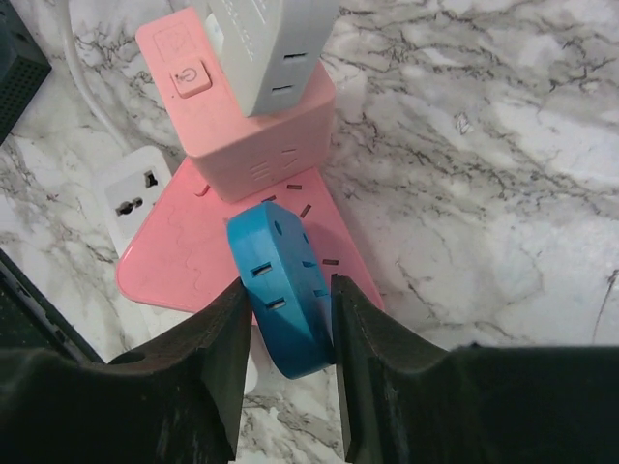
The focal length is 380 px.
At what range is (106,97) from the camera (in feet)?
0.926

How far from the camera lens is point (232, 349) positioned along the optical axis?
98mm

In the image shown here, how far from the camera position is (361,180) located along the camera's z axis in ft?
0.698

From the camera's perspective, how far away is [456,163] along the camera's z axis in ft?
0.635

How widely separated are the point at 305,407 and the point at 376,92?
18.9 cm

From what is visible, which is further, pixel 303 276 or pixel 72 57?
pixel 72 57

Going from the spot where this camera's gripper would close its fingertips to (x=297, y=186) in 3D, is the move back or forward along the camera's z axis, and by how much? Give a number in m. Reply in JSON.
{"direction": "forward", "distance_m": 0.035}

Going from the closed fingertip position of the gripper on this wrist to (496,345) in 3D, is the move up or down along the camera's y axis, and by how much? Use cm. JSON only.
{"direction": "down", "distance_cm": 3.6}

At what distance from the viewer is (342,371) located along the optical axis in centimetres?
10.8

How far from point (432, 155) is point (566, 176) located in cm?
6.2

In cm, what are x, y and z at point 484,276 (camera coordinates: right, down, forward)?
(8.7, 2.1, 19.1)

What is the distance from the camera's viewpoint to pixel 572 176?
0.175 meters

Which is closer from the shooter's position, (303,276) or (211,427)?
(211,427)

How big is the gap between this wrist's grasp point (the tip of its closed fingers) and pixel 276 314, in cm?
2.6

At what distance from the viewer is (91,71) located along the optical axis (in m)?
0.288

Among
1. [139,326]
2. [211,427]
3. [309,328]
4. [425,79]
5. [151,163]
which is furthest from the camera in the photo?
[139,326]

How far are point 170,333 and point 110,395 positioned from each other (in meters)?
0.047

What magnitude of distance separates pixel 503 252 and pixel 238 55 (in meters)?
0.152

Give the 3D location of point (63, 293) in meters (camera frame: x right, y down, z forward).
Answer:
(-0.205, 0.048, 0.308)

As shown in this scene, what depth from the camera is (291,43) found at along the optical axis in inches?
3.83

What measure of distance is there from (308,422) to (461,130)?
18.9 centimetres

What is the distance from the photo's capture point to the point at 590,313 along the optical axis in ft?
0.571

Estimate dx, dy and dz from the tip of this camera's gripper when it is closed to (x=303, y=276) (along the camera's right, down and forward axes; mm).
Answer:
(2, -4, -11)

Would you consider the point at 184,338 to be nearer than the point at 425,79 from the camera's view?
Yes

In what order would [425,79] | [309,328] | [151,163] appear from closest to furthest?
[309,328] → [425,79] → [151,163]

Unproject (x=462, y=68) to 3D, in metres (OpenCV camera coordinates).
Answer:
(0.076, -0.085, 0.191)

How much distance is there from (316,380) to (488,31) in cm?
21.1
